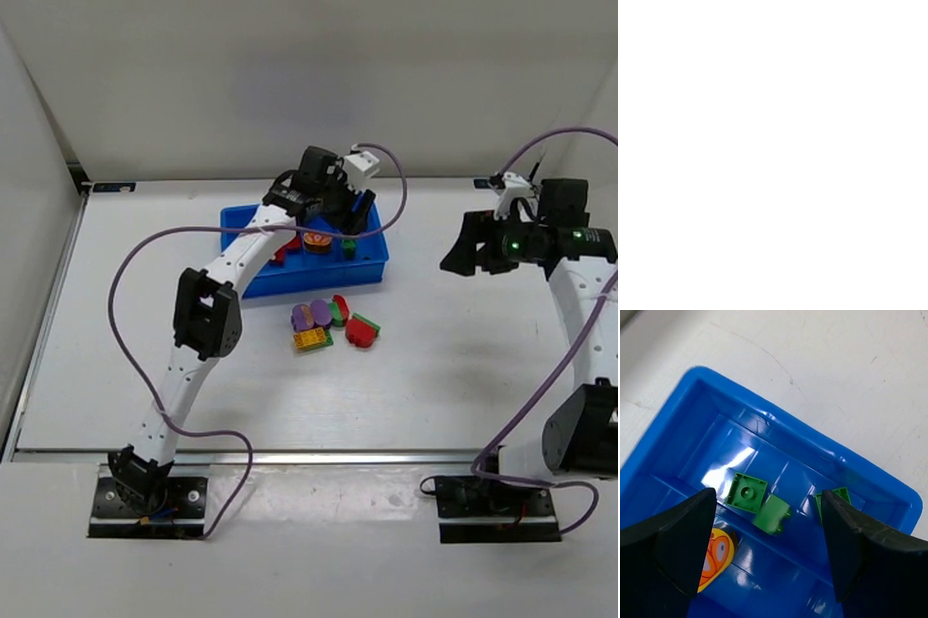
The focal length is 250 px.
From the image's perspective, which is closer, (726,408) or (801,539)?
(726,408)

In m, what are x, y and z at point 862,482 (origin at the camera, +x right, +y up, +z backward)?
(0.070, -0.015, -0.198)

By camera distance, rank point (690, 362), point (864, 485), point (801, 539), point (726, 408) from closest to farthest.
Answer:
point (864, 485)
point (726, 408)
point (801, 539)
point (690, 362)

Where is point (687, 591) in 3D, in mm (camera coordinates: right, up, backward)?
(-37, -54, -106)

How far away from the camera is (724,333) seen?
27.9cm

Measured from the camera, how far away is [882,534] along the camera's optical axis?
0.262 ft

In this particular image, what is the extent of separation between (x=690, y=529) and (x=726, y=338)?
0.238m

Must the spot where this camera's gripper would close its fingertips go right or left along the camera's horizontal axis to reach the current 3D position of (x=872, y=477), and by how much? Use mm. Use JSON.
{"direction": "right", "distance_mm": 75}

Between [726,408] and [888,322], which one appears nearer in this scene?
[726,408]

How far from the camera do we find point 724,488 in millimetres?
255

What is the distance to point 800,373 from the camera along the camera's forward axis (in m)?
0.275

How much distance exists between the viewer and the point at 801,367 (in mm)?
276

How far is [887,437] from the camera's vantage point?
0.883 feet

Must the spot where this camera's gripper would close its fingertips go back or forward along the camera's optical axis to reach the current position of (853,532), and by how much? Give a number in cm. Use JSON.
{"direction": "back", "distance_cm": 6.4}

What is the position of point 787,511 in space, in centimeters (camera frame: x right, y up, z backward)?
(1.2, -4.5, -23.6)

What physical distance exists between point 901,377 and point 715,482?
0.761 ft

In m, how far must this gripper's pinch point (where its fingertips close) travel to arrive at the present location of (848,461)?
0.069

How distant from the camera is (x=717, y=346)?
277 millimetres

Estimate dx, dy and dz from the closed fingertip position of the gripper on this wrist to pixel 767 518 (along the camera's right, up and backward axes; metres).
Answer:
(-0.002, -0.032, -0.083)

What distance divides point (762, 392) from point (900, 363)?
15.8 cm

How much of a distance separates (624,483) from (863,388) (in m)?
0.246

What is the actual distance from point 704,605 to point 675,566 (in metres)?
0.162

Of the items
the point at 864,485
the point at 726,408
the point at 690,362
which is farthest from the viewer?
the point at 690,362

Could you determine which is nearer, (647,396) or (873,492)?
(873,492)

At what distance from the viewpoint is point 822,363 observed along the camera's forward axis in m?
0.277

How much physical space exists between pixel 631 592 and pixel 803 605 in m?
0.216

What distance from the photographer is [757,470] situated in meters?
0.258
